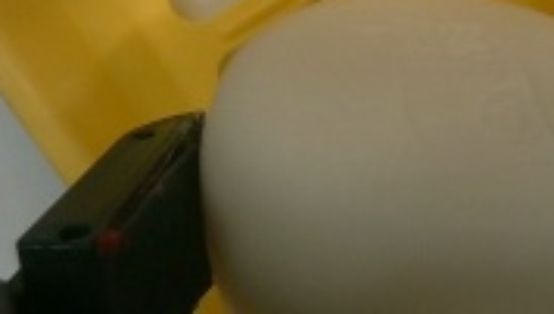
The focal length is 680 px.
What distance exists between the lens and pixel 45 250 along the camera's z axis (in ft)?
0.231

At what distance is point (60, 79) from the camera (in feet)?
0.380

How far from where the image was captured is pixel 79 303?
0.071 metres

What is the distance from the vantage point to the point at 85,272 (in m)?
0.070

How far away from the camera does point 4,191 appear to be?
15.6 centimetres

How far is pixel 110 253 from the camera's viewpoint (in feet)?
0.231

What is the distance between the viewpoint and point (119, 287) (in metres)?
0.072
